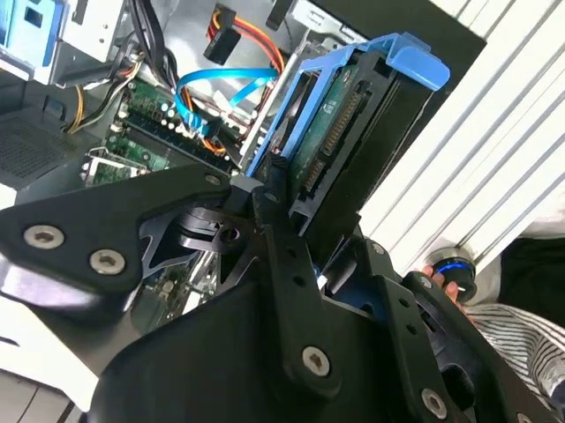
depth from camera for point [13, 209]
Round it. about 3 inches
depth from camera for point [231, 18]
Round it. about 9 inches
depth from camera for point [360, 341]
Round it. about 3 inches
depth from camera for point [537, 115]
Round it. about 16 inches
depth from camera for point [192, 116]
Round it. about 9 inches
